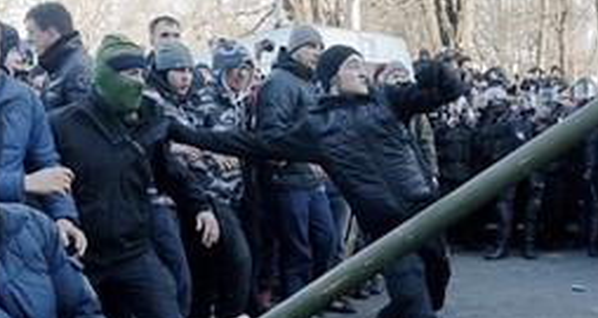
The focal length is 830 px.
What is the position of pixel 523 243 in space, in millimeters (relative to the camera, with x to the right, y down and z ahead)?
(2551, 962, 9208)

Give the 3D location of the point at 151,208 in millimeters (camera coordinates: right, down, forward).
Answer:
(-727, 251, 4333)

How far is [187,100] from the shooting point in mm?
5506

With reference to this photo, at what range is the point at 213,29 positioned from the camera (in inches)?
1218

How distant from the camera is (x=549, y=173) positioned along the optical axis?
9.00 meters

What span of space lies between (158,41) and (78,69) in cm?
136

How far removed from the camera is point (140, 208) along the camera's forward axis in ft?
13.3

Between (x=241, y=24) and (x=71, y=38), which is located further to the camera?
(x=241, y=24)

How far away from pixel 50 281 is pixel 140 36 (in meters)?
36.8

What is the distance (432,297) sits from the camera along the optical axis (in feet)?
14.0

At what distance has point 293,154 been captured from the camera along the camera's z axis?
431 centimetres

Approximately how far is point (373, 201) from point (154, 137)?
44.8 inches

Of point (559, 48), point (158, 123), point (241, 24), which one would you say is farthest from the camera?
point (559, 48)

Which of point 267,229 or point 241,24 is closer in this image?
point 267,229

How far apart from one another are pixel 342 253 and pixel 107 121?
3.84m

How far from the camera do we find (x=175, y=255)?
4.54 m

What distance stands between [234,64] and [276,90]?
628 millimetres

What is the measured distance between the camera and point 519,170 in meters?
1.87

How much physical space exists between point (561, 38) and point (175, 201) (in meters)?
32.8

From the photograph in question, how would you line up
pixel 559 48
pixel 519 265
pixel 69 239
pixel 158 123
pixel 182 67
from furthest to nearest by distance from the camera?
pixel 559 48 > pixel 519 265 > pixel 182 67 > pixel 158 123 > pixel 69 239

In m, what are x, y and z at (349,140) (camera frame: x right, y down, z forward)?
(0.26, -0.09, 4.16)

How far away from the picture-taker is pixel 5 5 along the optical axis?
121 feet

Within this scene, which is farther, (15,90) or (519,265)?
(519,265)
